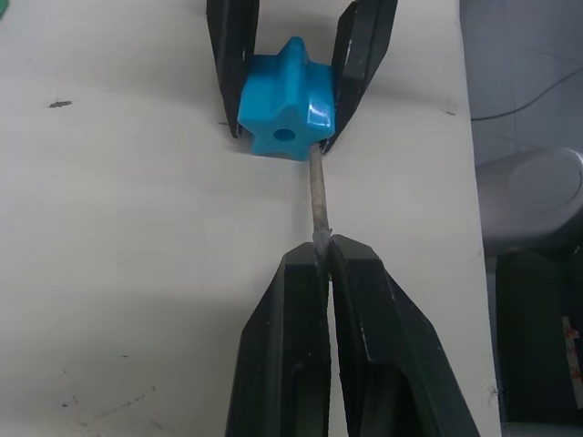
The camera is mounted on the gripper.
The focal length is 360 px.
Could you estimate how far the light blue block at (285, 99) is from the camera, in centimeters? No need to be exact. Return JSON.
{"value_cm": 11}
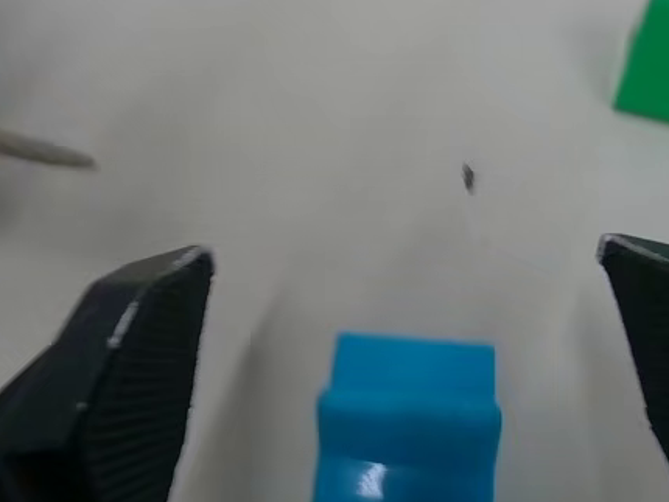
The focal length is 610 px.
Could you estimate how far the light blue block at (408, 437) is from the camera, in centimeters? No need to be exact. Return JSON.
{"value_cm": 10}
